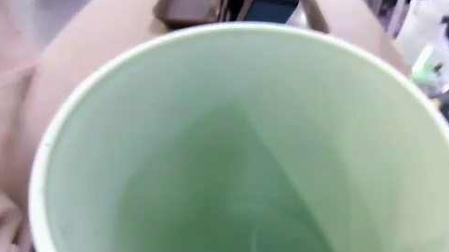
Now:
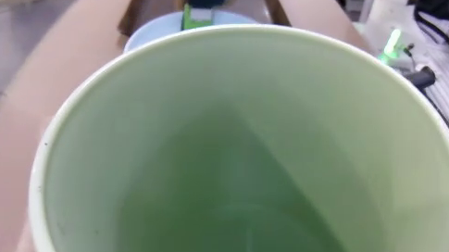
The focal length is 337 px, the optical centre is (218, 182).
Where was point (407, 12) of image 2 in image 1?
[440, 30]
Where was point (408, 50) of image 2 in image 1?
[437, 69]
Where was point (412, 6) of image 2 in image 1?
[444, 25]
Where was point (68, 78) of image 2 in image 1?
[96, 57]
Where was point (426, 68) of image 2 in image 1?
out of view
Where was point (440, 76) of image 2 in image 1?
out of view
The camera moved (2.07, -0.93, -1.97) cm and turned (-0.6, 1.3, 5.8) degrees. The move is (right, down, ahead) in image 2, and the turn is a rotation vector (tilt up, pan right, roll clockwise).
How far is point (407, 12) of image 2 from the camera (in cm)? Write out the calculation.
Match in image 1: (440, 30)
Lens distortion: too large to triangulate
Depth ≈ 69.6 cm
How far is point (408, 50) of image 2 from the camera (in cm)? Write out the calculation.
Match in image 1: (437, 69)
Lens distortion: too large to triangulate
Depth ≈ 75.6 cm
